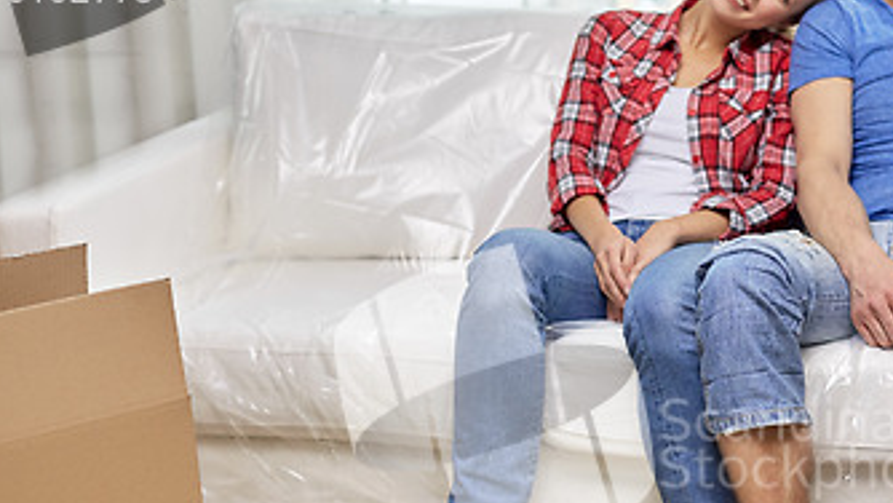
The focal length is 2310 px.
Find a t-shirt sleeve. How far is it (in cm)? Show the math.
Pixel: (822, 46)
Edges: (798, 89), (835, 1)
Size in the image = √((835 - 798)² + (89 - 1)²) = 95 px
True size ≈ 14.8 cm
Depth = focal length · true size / size in the image = 2310 · 14.8 / 95 = 359.9 cm
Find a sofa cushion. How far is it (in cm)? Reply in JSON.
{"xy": [407, 365], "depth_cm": 346.7}
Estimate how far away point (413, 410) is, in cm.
347.2
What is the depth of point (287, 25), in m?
3.970
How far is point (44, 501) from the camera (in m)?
2.754
